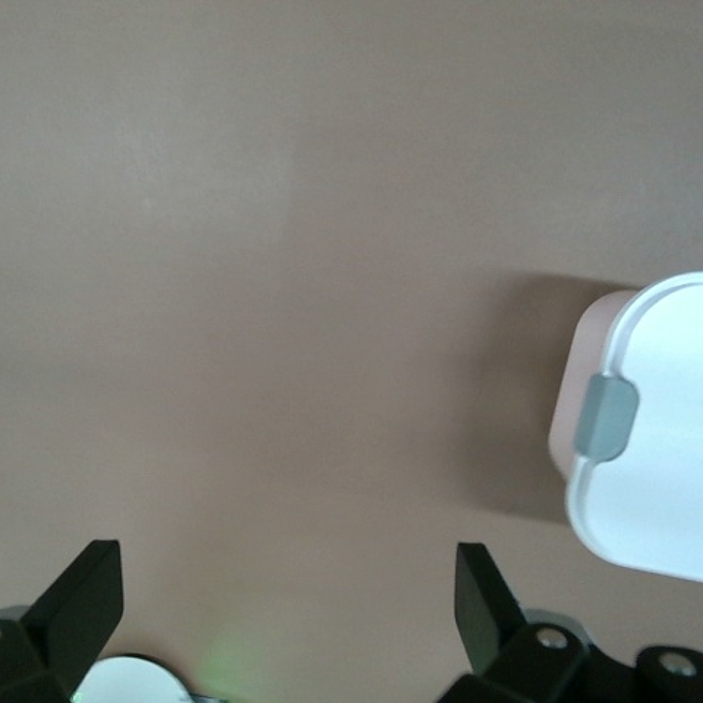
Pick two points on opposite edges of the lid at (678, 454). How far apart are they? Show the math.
Physical size ~ 23.8 cm
Edge pixels: (678, 277), (678, 574)
Apparent size = 574 - 277 = 297 px
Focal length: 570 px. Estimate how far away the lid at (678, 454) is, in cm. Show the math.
Distance = focal length * physical size / apparent size = 570 * 23.8 / 297 = 45.7 cm
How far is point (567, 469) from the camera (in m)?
0.517
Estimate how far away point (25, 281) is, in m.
0.591
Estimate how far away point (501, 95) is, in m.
0.530
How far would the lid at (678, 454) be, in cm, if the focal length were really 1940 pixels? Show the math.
Distance = focal length * physical size / apparent size = 1940 * 23.8 / 297 = 155.5 cm
